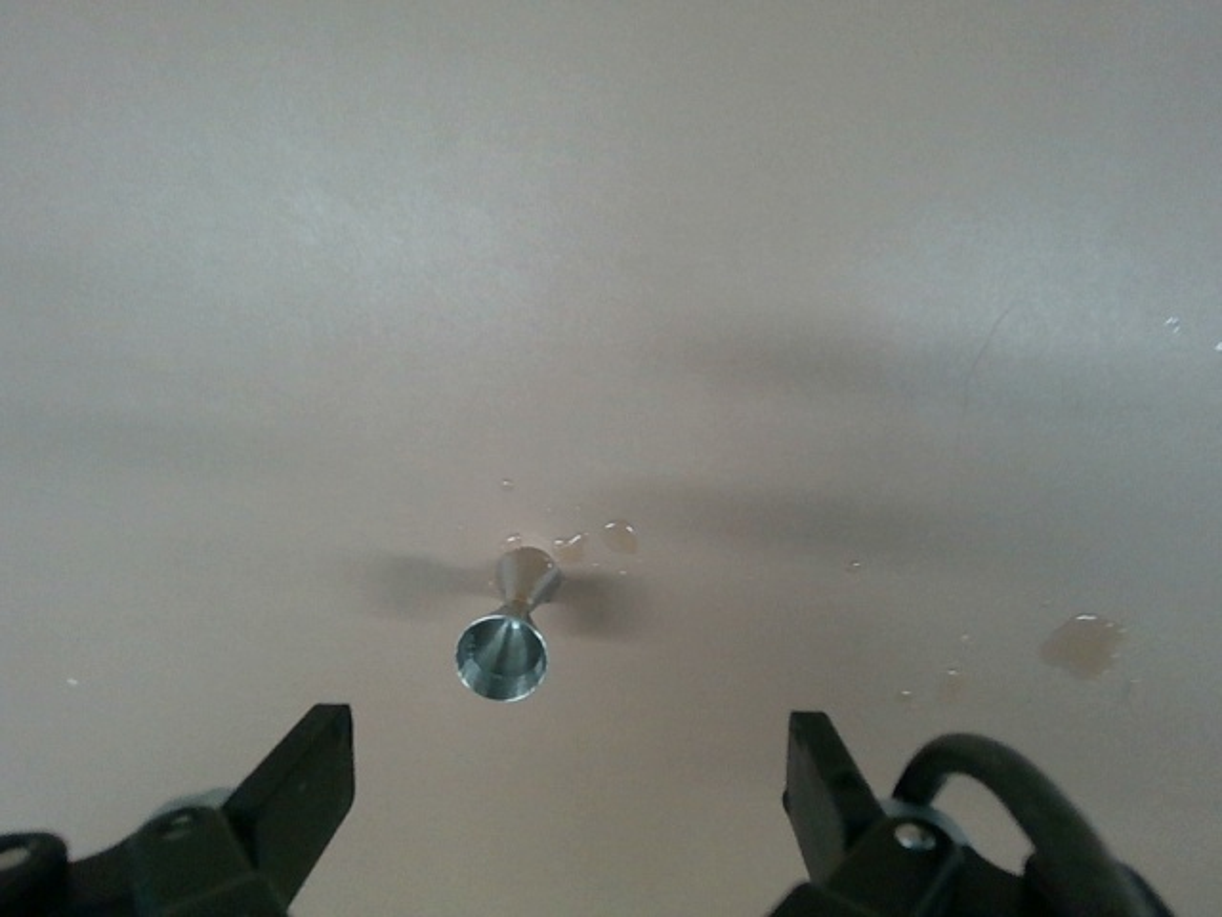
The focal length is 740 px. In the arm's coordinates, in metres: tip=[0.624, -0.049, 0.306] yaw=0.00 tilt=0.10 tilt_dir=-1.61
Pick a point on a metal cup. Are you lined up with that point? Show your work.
Metal cup: pixel (501, 652)
Where the gripper would land: (602, 470)
Gap right in the picture ≈ -0.054 m
Gap up in the picture ≈ -0.080 m
Picture right, in the arm's axes = (cos(yaw), sin(yaw)) = (cos(0.00), sin(0.00)) = (1.000, 0.000)
Picture up, in the arm's axes = (-sin(yaw), cos(yaw)) = (0.000, 1.000)
Move = gap right × picture right + gap up × picture up = -0.054 × (1.000, 0.000) + (-0.080) × (0.000, 1.000) = (-0.054, -0.080) m
Goal = tip + move = (0.624, -0.049) + (-0.054, -0.080) = (0.570, -0.129) m
Distance to move = √((-0.054)² + (-0.080)²) = 0.097 m
Lined up (within 0.02 m)? 0.097 ≥ 0.02, so no
